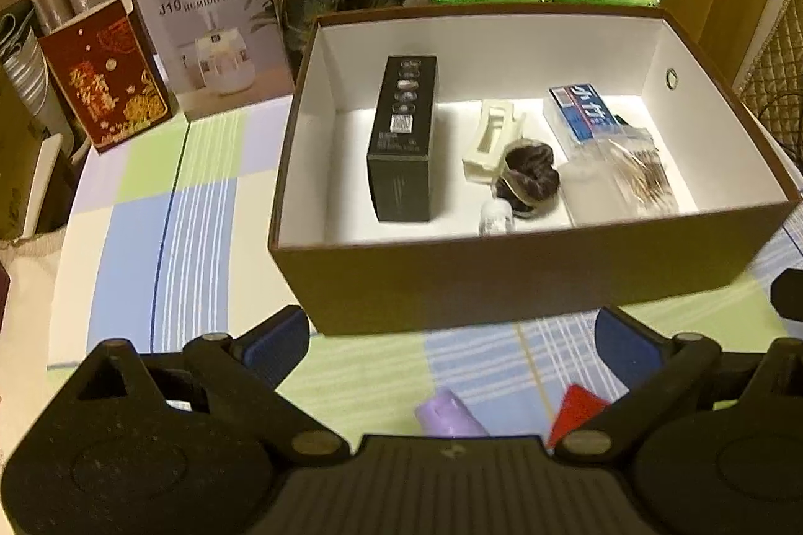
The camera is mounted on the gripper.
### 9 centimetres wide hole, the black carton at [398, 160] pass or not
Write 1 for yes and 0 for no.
1

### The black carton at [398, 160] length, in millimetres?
142 millimetres or so.

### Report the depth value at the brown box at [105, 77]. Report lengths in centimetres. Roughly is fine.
That's 37 centimetres.

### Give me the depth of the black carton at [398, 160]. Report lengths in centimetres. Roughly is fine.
I'd say 32 centimetres.

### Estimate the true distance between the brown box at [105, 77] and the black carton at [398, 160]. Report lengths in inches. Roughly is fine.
About 13 inches, straight-line.

